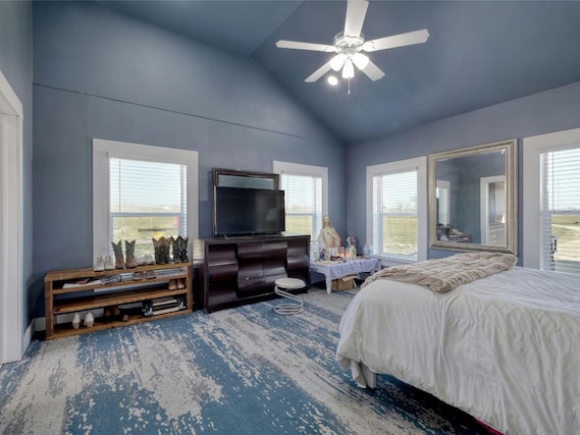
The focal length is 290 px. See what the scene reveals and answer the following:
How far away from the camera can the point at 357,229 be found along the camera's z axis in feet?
17.5

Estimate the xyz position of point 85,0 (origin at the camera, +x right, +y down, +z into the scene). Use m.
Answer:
(-2.29, -2.44, 3.33)

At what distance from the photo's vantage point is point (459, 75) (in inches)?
131

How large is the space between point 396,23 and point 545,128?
2009 millimetres

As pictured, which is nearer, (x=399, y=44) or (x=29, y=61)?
(x=399, y=44)

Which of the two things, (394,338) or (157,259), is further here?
(157,259)

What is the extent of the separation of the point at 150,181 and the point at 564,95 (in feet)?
15.8

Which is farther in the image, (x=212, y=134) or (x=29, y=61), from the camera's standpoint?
(x=212, y=134)

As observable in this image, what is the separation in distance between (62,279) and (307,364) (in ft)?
8.50

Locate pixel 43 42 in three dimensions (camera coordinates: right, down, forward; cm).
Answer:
(-258, -184, 314)

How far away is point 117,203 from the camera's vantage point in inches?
139

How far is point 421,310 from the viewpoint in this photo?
165 centimetres

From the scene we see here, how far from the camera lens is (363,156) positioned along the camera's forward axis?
520 centimetres

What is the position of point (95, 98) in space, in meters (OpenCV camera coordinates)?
(-2.22, -1.37, 3.40)

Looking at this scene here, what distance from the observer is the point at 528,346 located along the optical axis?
4.17ft

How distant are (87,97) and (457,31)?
408cm

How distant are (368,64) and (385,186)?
8.54ft

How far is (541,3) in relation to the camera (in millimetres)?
2386

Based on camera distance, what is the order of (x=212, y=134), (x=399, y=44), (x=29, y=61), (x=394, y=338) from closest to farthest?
(x=394, y=338), (x=399, y=44), (x=29, y=61), (x=212, y=134)

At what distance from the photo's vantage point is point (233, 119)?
4325 millimetres

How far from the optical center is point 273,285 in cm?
410

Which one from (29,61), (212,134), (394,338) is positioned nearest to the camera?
(394,338)

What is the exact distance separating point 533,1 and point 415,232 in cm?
292
